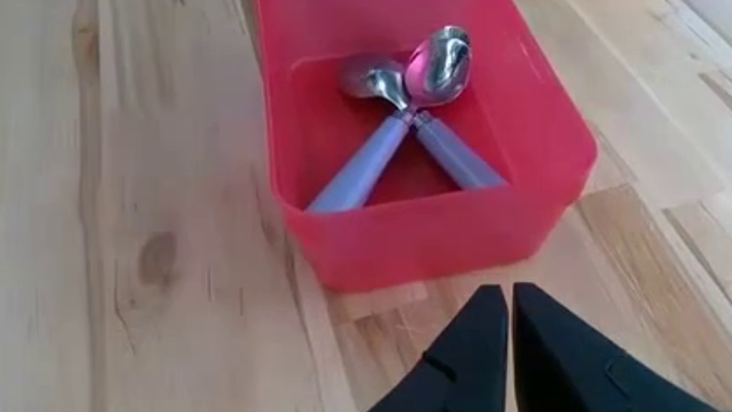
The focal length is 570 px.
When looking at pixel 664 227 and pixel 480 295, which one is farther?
pixel 664 227

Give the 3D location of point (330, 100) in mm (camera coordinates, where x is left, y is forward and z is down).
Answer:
(19, 337, -61)

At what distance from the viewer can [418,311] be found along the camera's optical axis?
0.818ft

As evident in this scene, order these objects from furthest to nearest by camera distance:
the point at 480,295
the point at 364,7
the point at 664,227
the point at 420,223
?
the point at 364,7
the point at 664,227
the point at 420,223
the point at 480,295

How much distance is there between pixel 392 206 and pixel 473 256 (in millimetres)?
63

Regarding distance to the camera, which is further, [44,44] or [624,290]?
[44,44]

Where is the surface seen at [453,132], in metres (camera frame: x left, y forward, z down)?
(-0.050, 0.317, -0.041)

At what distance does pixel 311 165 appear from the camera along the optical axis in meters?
0.30

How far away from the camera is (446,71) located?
32.2cm

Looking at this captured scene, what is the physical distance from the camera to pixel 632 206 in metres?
0.28

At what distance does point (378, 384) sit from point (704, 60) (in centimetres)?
30.5

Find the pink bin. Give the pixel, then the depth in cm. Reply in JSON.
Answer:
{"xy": [408, 237], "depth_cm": 22.2}

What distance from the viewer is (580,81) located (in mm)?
343

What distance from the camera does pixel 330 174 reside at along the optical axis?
0.30m

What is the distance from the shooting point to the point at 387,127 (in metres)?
0.29

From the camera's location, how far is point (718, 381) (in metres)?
0.22

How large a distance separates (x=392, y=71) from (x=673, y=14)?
223mm

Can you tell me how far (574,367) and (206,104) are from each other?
0.30 metres
